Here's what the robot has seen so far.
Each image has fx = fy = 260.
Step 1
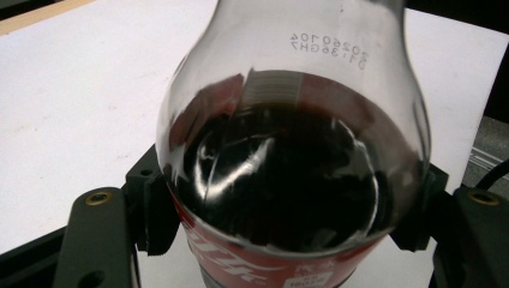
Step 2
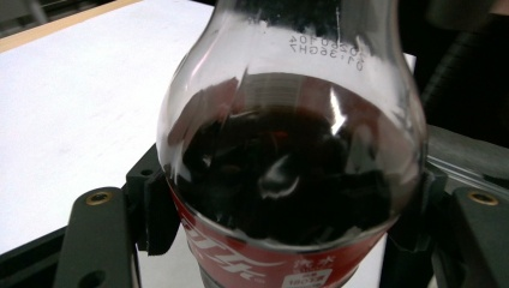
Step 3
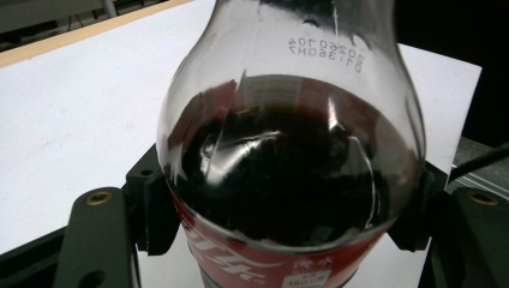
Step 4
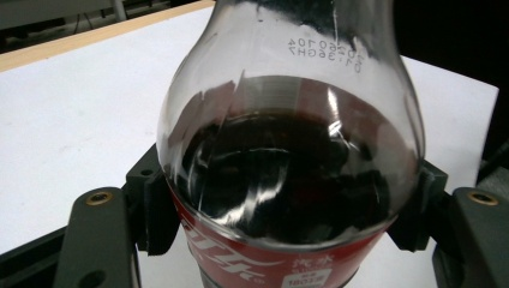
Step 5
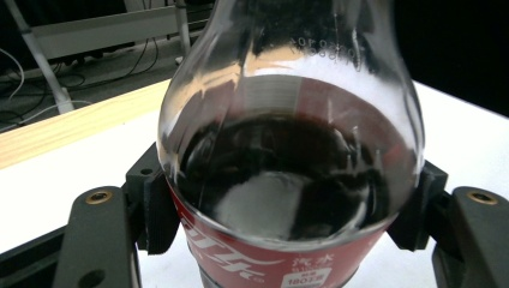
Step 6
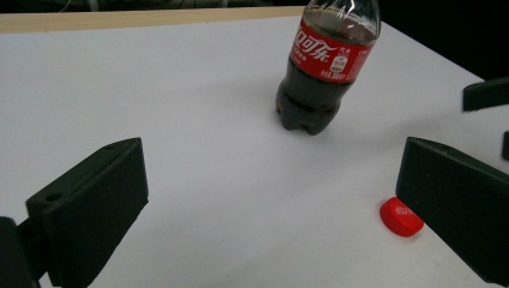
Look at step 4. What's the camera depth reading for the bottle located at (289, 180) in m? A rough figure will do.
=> The range from the camera to the bottle located at (289, 180) is 0.06 m.
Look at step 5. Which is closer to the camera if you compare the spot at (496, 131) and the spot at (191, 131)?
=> Between the spot at (496, 131) and the spot at (191, 131), the lens is nearest to the spot at (191, 131).
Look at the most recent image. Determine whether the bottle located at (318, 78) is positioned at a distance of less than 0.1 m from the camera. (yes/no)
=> No
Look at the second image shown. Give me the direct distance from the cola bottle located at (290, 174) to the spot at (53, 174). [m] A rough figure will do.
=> Straight-line distance, the cola bottle located at (290, 174) to the spot at (53, 174): 0.24 m.
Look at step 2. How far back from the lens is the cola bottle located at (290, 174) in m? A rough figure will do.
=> The cola bottle located at (290, 174) is at a depth of 0.06 m.
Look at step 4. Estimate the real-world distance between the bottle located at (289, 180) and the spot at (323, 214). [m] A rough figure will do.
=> The direct distance between the bottle located at (289, 180) and the spot at (323, 214) works out to 0.01 m.
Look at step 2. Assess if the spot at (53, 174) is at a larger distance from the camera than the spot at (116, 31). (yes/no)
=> No
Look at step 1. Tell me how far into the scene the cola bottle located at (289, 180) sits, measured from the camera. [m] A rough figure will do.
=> The cola bottle located at (289, 180) is at a depth of 0.07 m.
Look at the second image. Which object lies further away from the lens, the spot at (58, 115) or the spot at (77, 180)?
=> Out of the spot at (58, 115) and the spot at (77, 180), the one further from the camera is the spot at (58, 115).
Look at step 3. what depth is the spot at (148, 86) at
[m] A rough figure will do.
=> Judging by eye, the spot at (148, 86) is 0.32 m from the camera.
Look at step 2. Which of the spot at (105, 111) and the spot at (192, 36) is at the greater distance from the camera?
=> From the camera's viewpoint, the farther of the spot at (105, 111) and the spot at (192, 36) is the spot at (192, 36).
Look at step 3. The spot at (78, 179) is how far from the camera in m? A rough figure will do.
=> Looking through the camera, the spot at (78, 179) is about 0.22 m away.
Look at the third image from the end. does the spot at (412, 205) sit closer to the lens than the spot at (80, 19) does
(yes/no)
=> Yes
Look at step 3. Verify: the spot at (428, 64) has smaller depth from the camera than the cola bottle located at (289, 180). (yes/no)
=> No
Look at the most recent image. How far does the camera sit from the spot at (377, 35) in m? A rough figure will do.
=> The spot at (377, 35) sits 0.20 m from the camera.
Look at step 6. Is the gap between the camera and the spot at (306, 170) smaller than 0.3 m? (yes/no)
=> Yes
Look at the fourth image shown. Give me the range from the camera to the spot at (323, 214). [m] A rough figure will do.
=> The range from the camera to the spot at (323, 214) is 0.06 m.
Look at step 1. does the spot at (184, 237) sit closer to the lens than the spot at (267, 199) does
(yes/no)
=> No
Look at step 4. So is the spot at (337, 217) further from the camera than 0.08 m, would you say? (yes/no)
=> No
